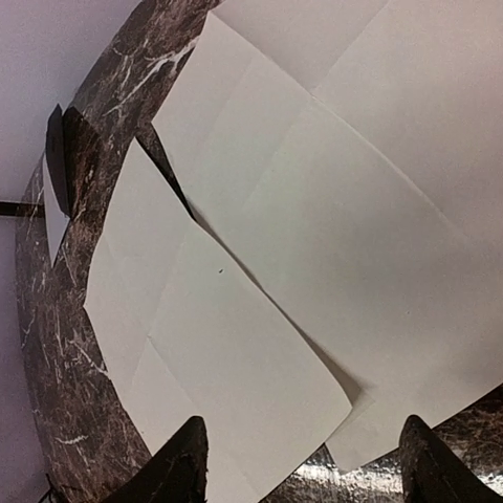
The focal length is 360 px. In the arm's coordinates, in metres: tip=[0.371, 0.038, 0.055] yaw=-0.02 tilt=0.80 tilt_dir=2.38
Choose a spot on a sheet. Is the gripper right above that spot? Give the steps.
Sheet: pixel (194, 341)
Going straight down, the gripper lands at: (373, 393)
Offset right in the picture: about -0.114 m
Offset up in the picture: about 0.007 m
Picture right, in the arm's axes = (cos(yaw), sin(yaw)) = (cos(-0.02), sin(-0.02)) = (1.000, -0.020)
Picture up, in the arm's axes = (-sin(yaw), cos(yaw)) = (0.020, 1.000)
Move = offset right * picture right + offset up * picture up = -0.114 * (1.000, -0.020) + 0.007 * (0.020, 1.000) = (-0.114, 0.009) m
Goal = tip + move = (0.371, 0.038) + (-0.114, 0.009) = (0.257, 0.047) m
Length of the move = sqrt((-0.114)^2 + 0.009^2) = 0.114 m
Lined up (within 0.02 m)? 0.114 >= 0.02, so no
